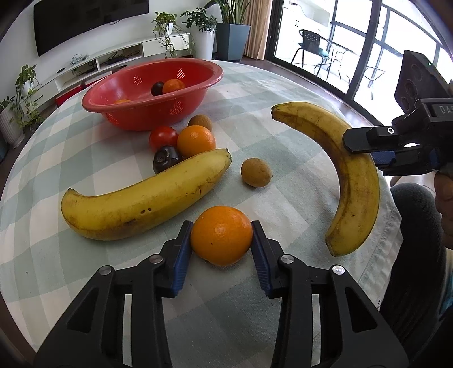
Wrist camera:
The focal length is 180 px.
### Is the kiwi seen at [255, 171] too broad to fit between fingers with a 6.5 cm opening?
No.

### If a person carried the kiwi to the green-and-white checked cloth seen at [220, 322], would they be moving it farther from the camera or closer to the camera?
Closer.

### Please state how far the brown kiwi-like fruit seen at [203, 120] has to travel left/right, up/down and forward/back, in directions relative to the camera, to get to the kiwi seen at [255, 171]. No need to be exact.
Right by 5 cm, down by 6 cm, back by 3 cm.

### Is the orange seen at [222, 233] thinner than 7.9 cm in width?
Yes.

### To be at the orange seen at [222, 233], must the brown kiwi-like fruit seen at [203, 120] go farther from the camera or closer to it?
Closer.

### Toward the green-and-white checked cloth seen at [220, 322], does the brown kiwi-like fruit seen at [203, 120] need to move up or down in the image?
Down.

